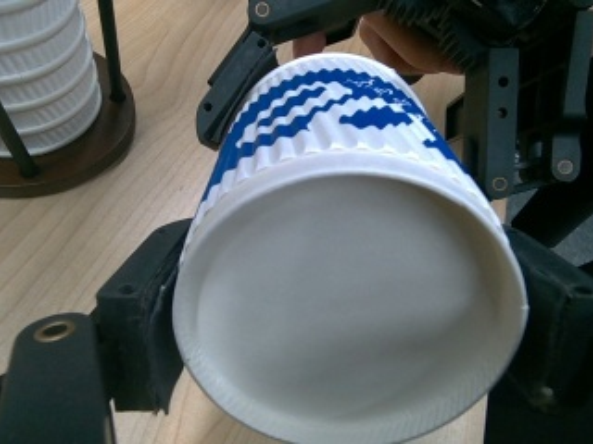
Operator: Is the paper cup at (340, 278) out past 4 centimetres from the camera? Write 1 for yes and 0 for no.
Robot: 1
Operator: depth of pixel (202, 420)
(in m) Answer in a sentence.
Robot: Along the camera's viewing axis, pixel (202, 420) is 0.167 metres out.
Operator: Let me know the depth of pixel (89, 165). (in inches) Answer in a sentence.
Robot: Along the camera's viewing axis, pixel (89, 165) is 7.9 inches out.
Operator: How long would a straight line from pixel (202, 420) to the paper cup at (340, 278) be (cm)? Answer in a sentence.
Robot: Taking depth into account, pixel (202, 420) and the paper cup at (340, 278) are 13.1 centimetres apart.
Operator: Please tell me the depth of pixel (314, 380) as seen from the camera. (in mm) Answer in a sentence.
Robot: The estimated depth of pixel (314, 380) from the camera is 76 millimetres.
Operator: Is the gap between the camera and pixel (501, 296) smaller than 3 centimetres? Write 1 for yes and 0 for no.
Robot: 0
